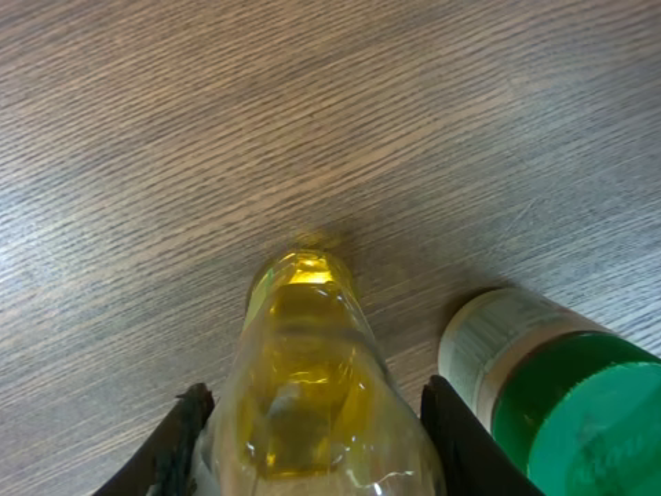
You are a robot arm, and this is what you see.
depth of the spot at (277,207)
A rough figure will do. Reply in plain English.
About 20 centimeters.
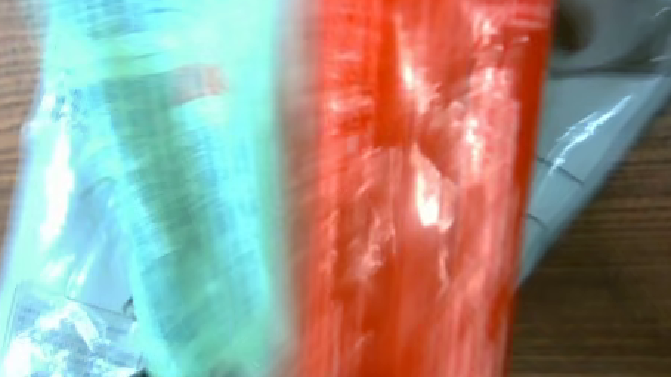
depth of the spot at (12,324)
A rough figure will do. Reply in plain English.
About 15 centimeters.
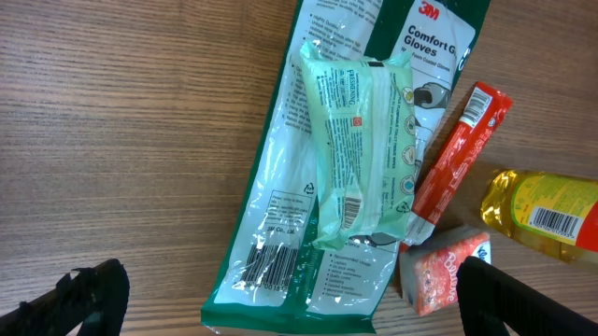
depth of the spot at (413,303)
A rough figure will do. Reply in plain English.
About 25 centimeters.
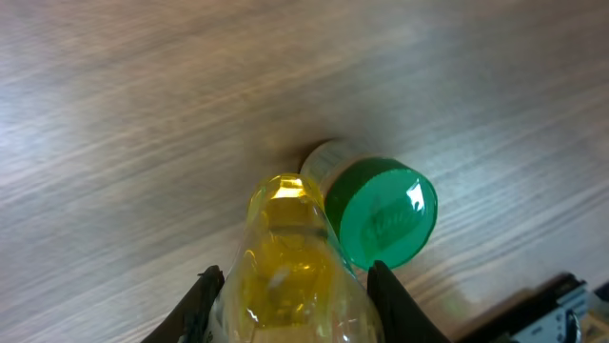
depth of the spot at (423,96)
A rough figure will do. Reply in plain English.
About 26 centimeters.
